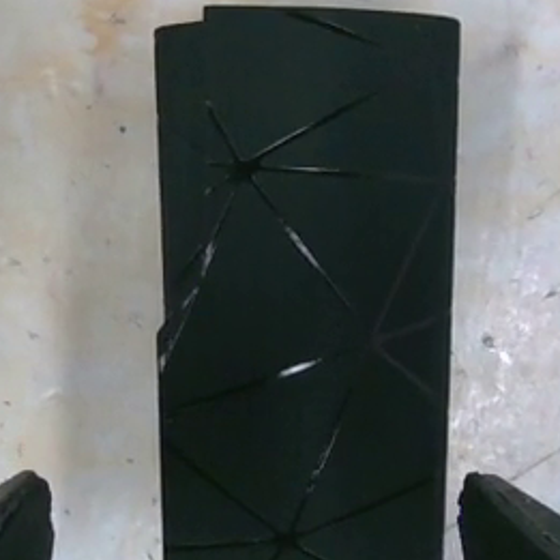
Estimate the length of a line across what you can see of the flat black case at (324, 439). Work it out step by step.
True span ≈ 4.8 cm
Edges: (161, 439), (445, 439)
Apparent span = 445 − 161 = 284 px
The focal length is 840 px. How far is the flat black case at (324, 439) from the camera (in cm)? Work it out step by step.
Depth = focal length × true span / apparent span = 840 × 4.8 / 284 = 14.2 cm
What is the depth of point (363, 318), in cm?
13.8
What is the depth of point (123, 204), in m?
0.18
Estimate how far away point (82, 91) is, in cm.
17.3
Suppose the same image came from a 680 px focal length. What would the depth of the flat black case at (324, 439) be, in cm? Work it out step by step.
Depth = focal length × true span / apparent span = 680 × 4.8 / 284 = 11.5 cm
